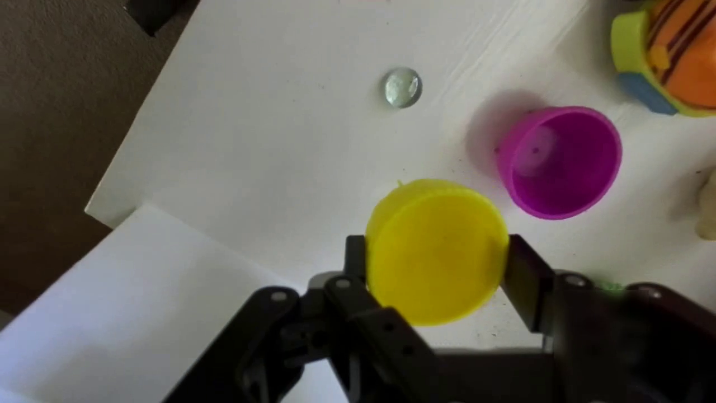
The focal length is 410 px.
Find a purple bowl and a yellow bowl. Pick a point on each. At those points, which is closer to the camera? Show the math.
Purple bowl: pixel (576, 157), depth ≈ 23.4 cm
Yellow bowl: pixel (438, 263), depth ≈ 16.3 cm
Depths: 16.3 < 23.4
Closer: yellow bowl
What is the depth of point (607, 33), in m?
0.223
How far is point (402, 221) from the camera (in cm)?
15.7
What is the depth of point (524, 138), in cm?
21.1
